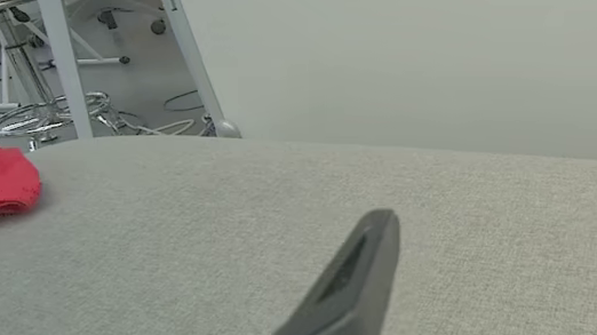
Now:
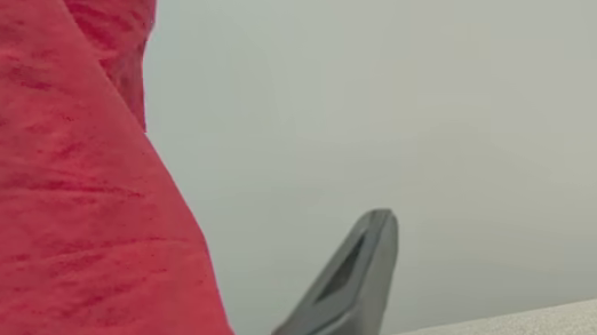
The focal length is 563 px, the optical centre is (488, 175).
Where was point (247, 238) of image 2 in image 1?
[485, 39]
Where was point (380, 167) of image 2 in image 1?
out of view
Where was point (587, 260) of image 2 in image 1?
out of view
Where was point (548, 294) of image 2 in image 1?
out of view
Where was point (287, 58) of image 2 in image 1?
out of view
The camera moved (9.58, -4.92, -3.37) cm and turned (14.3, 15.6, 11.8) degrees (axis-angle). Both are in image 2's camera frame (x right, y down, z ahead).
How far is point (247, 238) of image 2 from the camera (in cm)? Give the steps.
In image 1: (485, 39)
Lens distortion: small
Corrected for the turn = (485, 39) rotated by (-14.3, -15.6, -11.8) degrees = (316, 199)
Parallax in x = 316 − 247 = 69 px
Pixels from centre = 316 − 488 = -172 px
Depth = (focal length × move right − pixels from centre × move ahead) ÷ parallax = (563 × 9.58 − (-172) × (-3.37)) ÷ 69 = (5393.54 − 579.64) ÷ 69 = 4813.9 ÷ 69 = 69.8 cm
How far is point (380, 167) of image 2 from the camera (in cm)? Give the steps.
In image 1: out of view, so can't triangulate
Depth ≈ 65.2 cm
